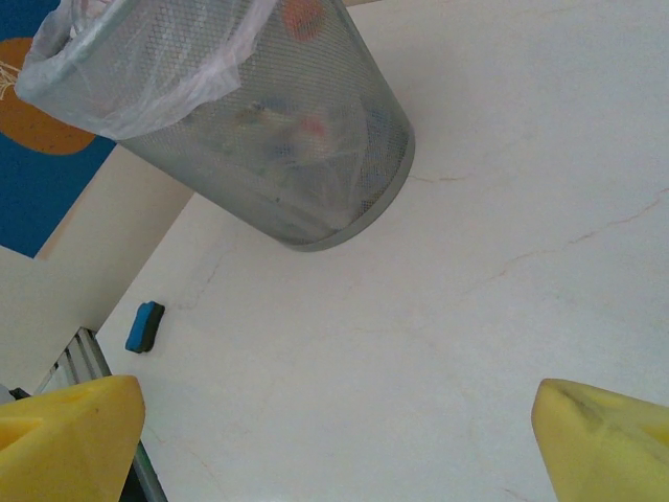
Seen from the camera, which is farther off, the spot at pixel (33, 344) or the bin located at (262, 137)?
spot at pixel (33, 344)
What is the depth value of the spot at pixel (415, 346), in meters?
0.334
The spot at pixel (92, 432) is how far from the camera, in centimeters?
7.7
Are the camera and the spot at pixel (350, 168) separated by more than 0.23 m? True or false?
true
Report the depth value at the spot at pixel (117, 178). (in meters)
0.682
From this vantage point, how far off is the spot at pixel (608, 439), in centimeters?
7.0
